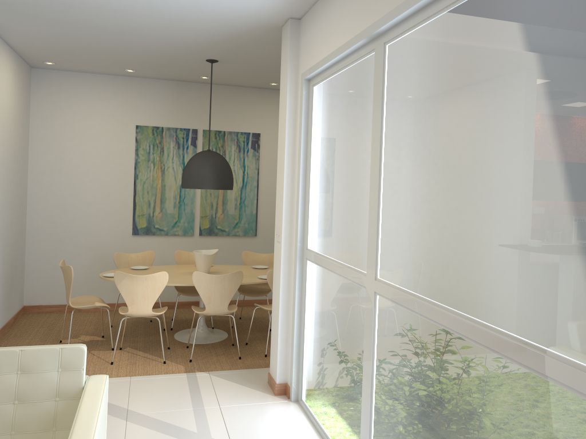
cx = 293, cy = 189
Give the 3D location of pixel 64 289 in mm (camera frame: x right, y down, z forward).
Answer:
(-3027, 1324, 6707)

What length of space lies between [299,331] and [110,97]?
4385 mm

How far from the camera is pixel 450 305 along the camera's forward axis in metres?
2.15

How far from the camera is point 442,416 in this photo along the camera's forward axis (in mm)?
2187

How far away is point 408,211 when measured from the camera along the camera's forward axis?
8.30 feet

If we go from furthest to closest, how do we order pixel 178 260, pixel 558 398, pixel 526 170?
pixel 178 260, pixel 526 170, pixel 558 398

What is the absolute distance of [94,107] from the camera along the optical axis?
6.77 metres

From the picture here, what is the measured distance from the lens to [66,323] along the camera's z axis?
20.3ft

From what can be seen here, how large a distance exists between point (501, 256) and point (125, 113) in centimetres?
601

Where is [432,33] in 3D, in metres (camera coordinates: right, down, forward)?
(0.65, -0.73, 2.36)

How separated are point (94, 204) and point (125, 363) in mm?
2607

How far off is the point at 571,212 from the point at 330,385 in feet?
7.89

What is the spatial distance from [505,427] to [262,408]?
2.57m

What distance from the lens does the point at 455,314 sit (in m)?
2.11

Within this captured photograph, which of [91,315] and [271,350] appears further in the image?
[91,315]

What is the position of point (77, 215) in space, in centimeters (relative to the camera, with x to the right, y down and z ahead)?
(-286, 34, 674)

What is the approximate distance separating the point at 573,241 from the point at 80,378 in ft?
7.47

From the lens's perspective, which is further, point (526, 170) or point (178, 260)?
point (178, 260)

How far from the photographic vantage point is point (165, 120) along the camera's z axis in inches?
277

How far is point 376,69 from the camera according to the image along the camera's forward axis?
2.92m

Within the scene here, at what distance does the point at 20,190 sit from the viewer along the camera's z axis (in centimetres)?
623

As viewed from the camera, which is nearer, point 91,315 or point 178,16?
point 178,16

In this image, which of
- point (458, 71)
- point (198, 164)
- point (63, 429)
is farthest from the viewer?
point (198, 164)
